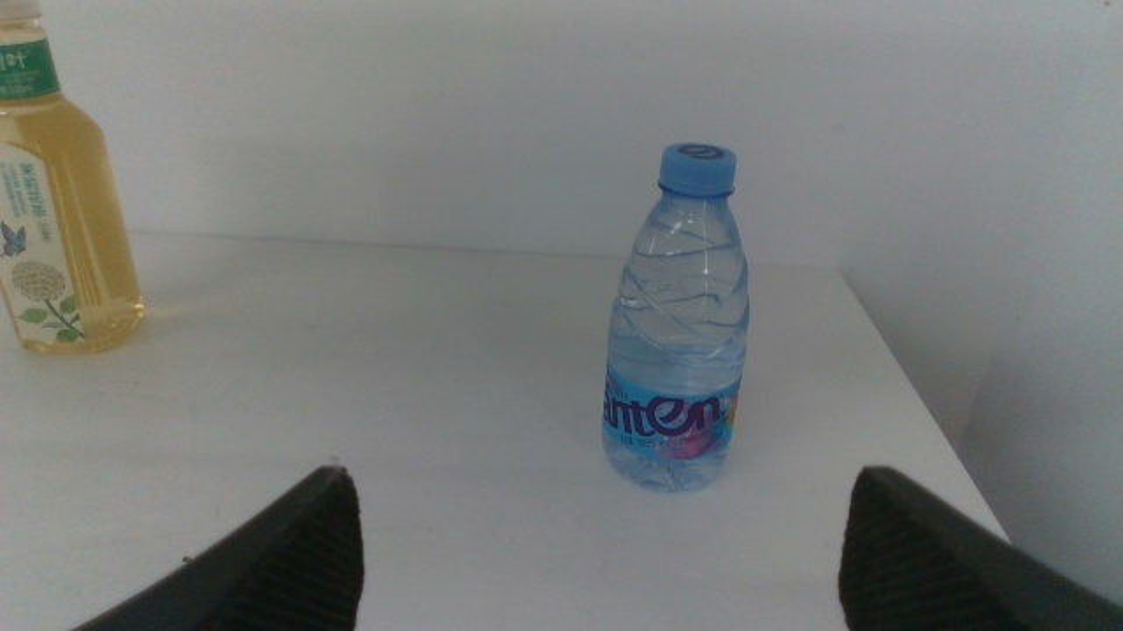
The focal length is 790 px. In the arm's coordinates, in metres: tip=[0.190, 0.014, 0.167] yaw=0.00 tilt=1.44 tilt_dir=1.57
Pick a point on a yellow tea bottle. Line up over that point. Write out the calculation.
Yellow tea bottle: pixel (62, 211)
Going straight down, the gripper lands: below the picture
Error right in the picture ≈ -0.279 m
Error up in the picture ≈ 0.325 m
Picture right, in the arm's axes = (cos(yaw), sin(yaw)) = (cos(0.00), sin(0.00)) = (1.000, 0.000)
Picture up, in the arm's axes = (-sin(yaw), cos(yaw)) = (0.000, 1.000)
Move = error right × picture right + error up × picture up = -0.279 × (1.000, 0.000) + 0.325 × (0.000, 1.000) = (-0.279, 0.325) m
Goal = tip + move = (0.190, 0.014) + (-0.279, 0.325) = (-0.089, 0.339) m
Distance to move = √((-0.279)² + 0.325²) = 0.428 m
Already lined up (within 0.02 m)? 0.428 ≥ 0.02, so no
